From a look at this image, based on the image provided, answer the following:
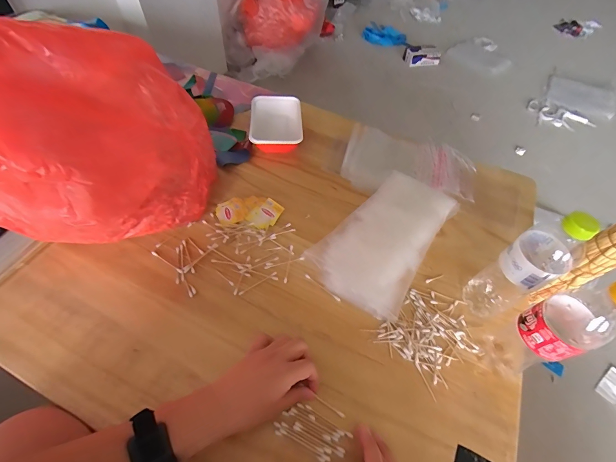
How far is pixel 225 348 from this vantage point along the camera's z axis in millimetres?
464

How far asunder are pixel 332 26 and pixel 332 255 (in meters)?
2.011

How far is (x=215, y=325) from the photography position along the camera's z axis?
48.0 cm

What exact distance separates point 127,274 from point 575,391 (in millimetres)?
1212

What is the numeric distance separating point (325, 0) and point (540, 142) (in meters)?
1.293

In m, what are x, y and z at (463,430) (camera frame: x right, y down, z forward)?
(0.204, 0.263, 0.414)

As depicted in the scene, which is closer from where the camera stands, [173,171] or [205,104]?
[173,171]

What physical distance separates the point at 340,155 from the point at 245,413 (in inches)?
20.61

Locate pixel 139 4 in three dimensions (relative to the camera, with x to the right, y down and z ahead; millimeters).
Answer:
(-835, -1118, 1552)

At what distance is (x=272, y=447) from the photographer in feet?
1.289

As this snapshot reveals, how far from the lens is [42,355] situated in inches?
17.62

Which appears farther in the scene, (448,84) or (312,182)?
(448,84)

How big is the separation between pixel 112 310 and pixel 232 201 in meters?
0.271

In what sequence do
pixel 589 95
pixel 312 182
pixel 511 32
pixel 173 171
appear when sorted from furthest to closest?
pixel 511 32
pixel 589 95
pixel 312 182
pixel 173 171

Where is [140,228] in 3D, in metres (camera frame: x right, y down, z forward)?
(-0.285, -0.004, 0.534)

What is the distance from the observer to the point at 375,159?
678mm

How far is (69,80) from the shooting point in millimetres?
402

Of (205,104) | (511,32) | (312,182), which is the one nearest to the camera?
(312,182)

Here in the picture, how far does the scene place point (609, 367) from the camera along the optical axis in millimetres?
934

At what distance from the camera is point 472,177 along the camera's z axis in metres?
0.661

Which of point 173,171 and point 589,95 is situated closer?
point 173,171

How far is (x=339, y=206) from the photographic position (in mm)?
622

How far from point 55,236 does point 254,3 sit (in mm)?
1659
